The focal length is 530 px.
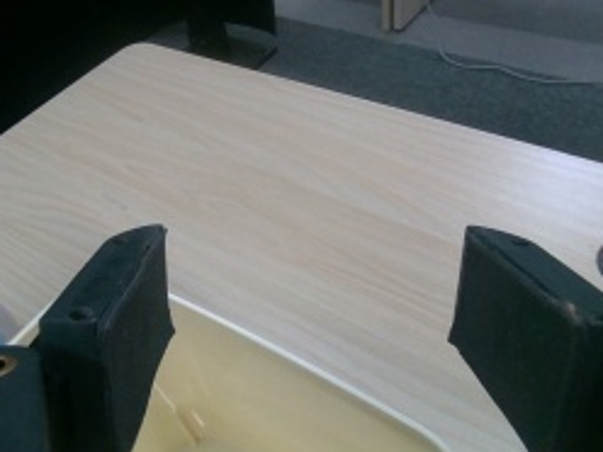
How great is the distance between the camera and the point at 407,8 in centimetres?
173.4

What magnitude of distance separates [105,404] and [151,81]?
0.531 meters

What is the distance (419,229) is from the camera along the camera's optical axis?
377mm

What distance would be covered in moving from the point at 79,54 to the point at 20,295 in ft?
3.419

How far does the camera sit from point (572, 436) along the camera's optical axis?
7.4cm

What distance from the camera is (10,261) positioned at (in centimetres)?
40.0

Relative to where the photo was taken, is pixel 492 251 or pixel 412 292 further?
pixel 412 292

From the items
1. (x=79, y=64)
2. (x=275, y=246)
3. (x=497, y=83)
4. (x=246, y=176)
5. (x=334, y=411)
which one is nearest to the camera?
(x=334, y=411)

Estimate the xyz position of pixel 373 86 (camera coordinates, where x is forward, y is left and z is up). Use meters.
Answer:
(1.580, -0.210, 0.413)

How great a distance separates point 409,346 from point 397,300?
33 mm

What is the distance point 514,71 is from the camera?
1.555 metres

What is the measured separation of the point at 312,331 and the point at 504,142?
223 millimetres

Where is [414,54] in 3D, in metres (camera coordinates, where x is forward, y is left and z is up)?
(1.664, -0.348, 0.532)

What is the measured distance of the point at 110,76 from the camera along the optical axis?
566 mm

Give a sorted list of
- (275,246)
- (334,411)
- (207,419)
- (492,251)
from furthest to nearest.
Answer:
(275,246)
(207,419)
(334,411)
(492,251)

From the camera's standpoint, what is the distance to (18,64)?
111.0 cm

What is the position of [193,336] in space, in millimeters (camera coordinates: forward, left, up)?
(198, 41, -42)

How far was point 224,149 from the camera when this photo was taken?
0.461 m

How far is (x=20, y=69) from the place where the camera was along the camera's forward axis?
111.7 cm

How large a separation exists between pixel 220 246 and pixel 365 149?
147 mm

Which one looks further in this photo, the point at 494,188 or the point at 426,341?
the point at 494,188

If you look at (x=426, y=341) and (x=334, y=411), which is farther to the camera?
(x=426, y=341)
